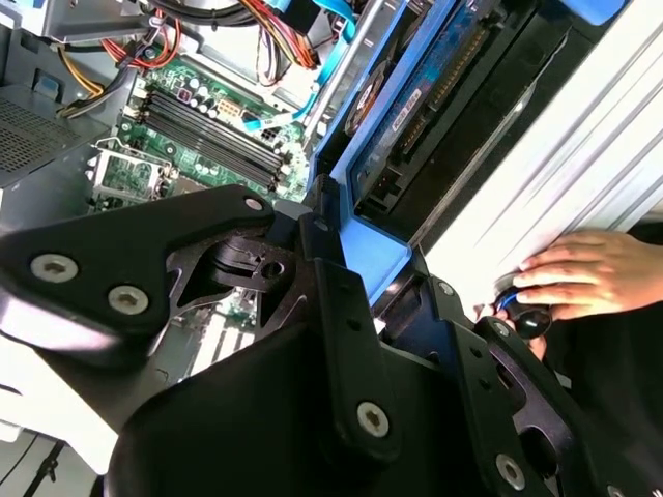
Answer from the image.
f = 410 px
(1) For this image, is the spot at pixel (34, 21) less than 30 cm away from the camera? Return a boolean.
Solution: True
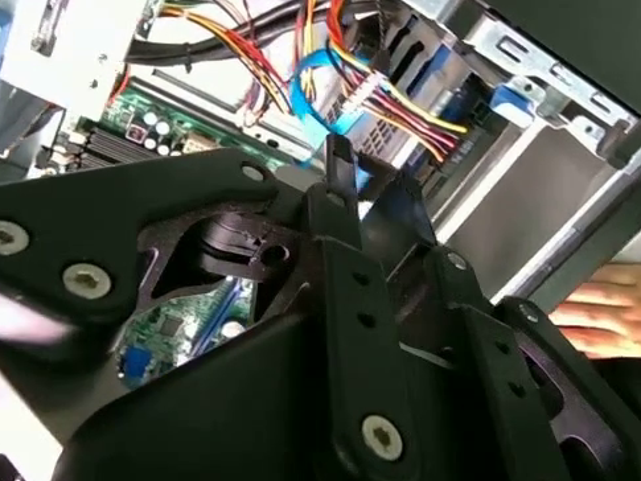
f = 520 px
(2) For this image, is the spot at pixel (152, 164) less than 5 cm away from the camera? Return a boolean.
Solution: False
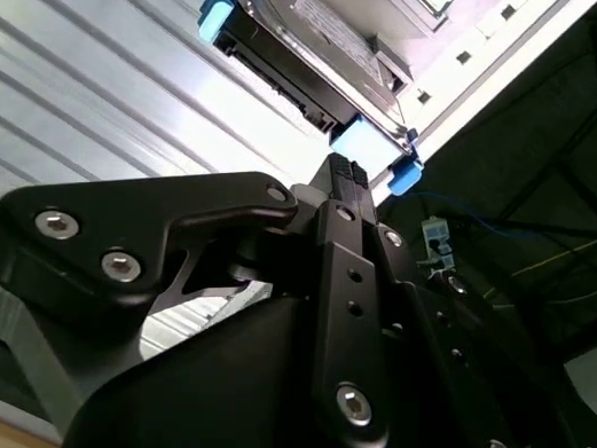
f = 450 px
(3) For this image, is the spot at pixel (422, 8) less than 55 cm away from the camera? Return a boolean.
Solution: True
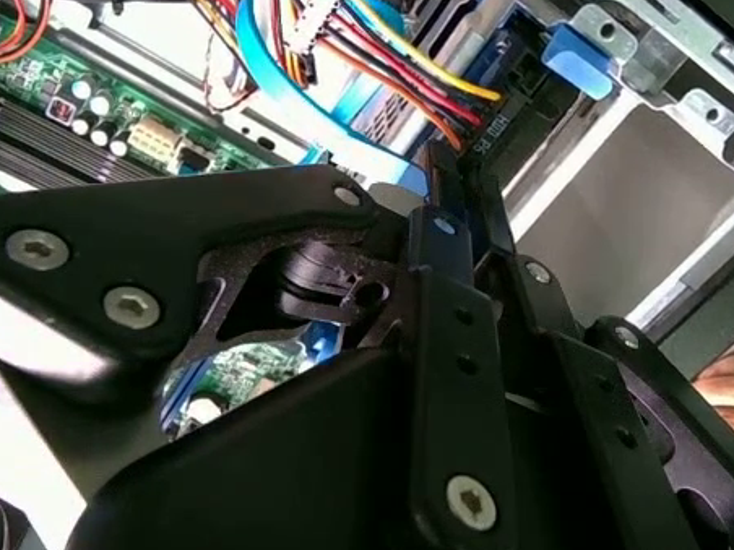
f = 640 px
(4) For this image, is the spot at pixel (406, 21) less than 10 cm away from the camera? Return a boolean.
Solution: False
